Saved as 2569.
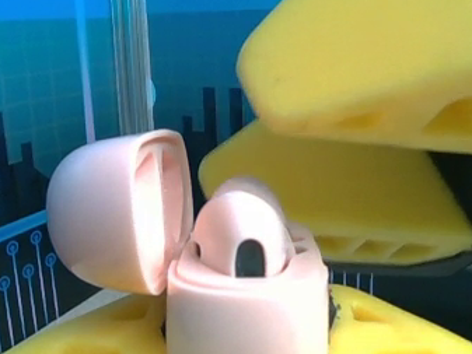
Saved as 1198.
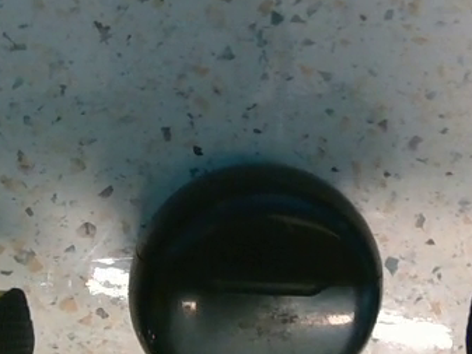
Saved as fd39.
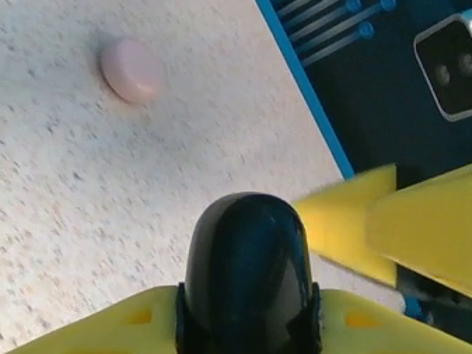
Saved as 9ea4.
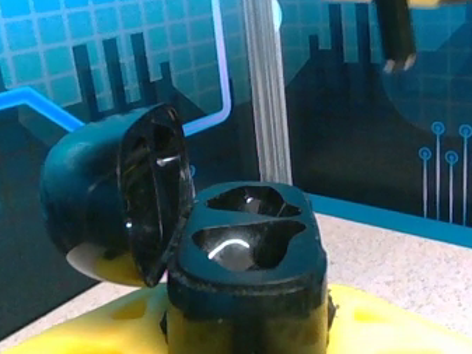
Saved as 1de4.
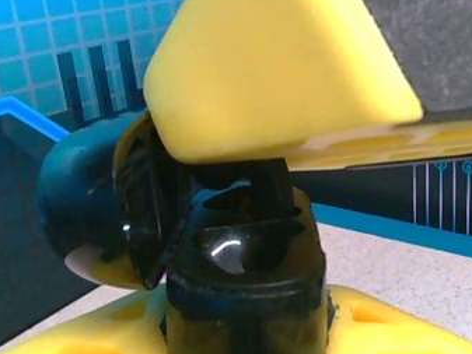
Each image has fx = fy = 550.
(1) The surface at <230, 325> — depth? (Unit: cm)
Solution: 6.4 cm
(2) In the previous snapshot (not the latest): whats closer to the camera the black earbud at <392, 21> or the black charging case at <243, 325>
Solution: The black charging case
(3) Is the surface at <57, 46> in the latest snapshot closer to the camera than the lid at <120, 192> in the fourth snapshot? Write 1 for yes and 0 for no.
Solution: 0
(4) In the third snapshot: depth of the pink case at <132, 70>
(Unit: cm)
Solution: 37.0 cm
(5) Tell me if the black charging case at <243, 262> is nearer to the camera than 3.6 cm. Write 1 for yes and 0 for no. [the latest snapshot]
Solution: 0
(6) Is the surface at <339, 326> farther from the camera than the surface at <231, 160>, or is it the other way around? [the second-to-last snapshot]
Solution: The surface at <231, 160>
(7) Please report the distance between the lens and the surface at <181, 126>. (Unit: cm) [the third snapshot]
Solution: 42.8 cm
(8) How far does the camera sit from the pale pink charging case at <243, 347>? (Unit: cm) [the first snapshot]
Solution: 6.4 cm
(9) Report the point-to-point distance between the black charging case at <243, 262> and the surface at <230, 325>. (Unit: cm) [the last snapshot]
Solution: 1.0 cm
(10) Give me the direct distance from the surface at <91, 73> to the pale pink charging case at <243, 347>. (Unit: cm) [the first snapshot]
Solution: 74.7 cm
